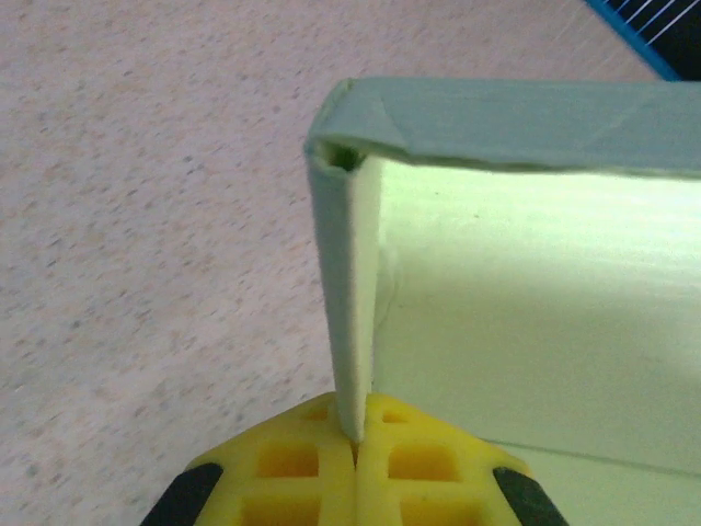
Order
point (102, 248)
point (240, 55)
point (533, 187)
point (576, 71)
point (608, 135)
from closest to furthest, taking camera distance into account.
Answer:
1. point (608, 135)
2. point (533, 187)
3. point (102, 248)
4. point (240, 55)
5. point (576, 71)

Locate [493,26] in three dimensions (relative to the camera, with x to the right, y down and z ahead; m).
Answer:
(0.140, -0.230, 0.413)

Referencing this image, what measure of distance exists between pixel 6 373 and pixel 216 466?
7.17 inches

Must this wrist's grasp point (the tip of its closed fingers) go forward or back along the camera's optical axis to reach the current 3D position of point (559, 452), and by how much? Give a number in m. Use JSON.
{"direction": "forward", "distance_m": 0.033}

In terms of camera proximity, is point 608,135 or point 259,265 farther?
point 259,265

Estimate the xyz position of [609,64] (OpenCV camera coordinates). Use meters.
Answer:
(0.283, -0.216, 0.460)

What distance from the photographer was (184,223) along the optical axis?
0.239m

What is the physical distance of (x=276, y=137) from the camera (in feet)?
0.920

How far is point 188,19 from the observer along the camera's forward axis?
294 mm

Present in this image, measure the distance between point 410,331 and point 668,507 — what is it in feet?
0.332

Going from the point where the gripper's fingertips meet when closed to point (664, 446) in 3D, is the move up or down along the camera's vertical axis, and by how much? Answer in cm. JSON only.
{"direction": "down", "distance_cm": 1.9}

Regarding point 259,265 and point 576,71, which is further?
point 576,71

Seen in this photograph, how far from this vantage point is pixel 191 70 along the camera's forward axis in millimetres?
279

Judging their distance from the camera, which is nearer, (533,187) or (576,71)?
(533,187)

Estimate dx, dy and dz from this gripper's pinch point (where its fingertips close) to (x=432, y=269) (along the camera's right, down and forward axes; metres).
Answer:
(0.017, -0.033, 0.003)

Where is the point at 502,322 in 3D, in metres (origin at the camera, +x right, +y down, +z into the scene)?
(0.037, 0.015, 0.103)

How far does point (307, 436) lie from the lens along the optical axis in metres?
0.072

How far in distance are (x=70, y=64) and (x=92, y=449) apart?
0.717ft

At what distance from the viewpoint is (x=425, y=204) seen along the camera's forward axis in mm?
88

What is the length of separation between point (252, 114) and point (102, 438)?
0.205 meters

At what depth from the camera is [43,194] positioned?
220 mm

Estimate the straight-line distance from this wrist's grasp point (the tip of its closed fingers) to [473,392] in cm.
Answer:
4.1

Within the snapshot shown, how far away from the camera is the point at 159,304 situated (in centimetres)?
21.8

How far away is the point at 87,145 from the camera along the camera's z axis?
23.7 cm

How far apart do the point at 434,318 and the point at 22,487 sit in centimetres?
18.8

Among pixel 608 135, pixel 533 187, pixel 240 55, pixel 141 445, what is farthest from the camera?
pixel 240 55
